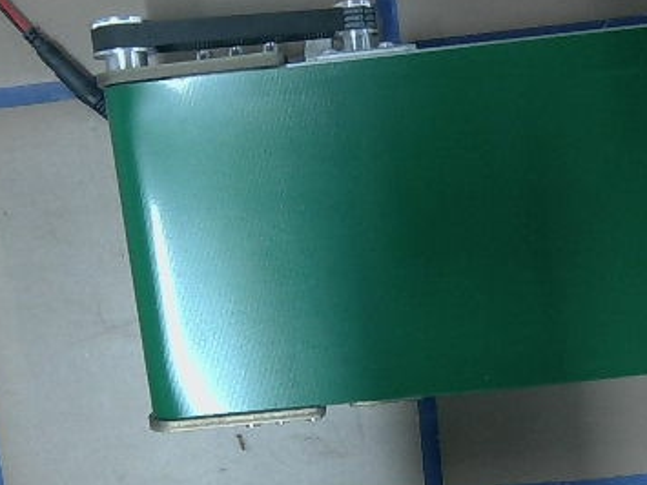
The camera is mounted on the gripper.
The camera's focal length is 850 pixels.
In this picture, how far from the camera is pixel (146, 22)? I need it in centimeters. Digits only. 36.3
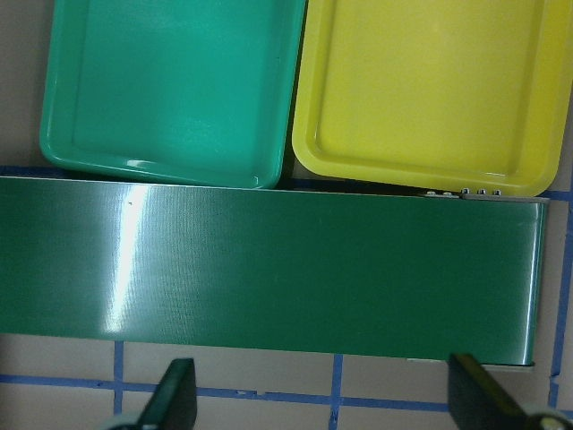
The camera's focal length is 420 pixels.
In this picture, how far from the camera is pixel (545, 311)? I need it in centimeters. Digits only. 44.5
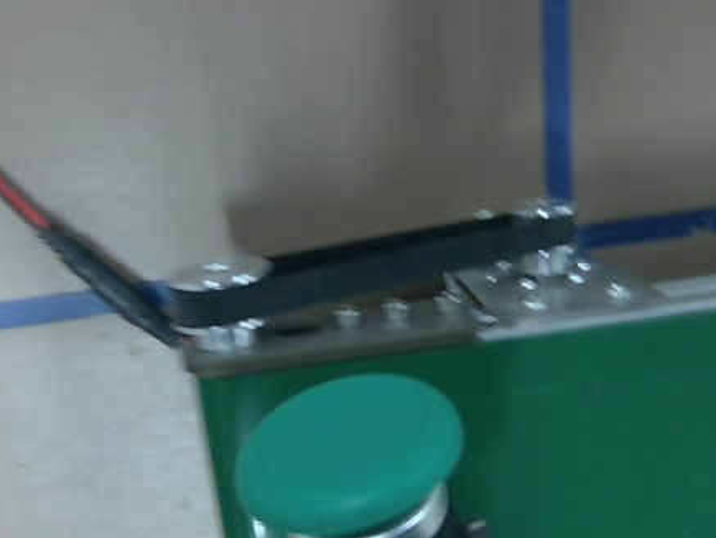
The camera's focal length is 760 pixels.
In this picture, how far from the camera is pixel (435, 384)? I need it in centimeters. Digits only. 21.2
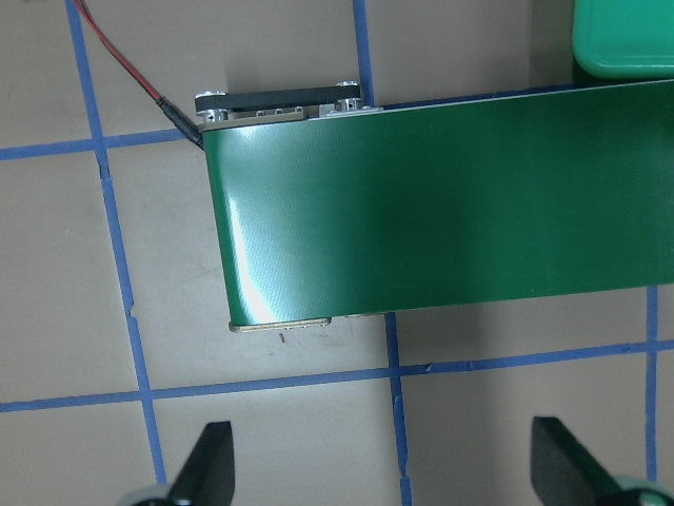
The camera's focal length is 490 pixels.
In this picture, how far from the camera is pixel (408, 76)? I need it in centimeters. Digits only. 41.4
